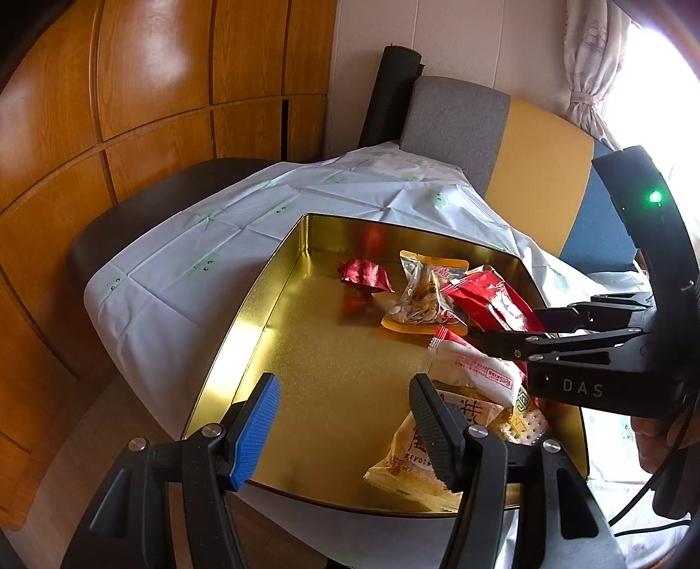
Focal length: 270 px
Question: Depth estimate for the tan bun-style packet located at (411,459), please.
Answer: Close to 148 mm.

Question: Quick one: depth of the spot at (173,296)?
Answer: Estimated at 261 mm.

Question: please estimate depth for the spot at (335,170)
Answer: 568 mm from the camera.

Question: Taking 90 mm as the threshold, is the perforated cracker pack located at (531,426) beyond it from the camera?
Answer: yes

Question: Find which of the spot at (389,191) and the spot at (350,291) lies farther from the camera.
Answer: The spot at (389,191) is further.

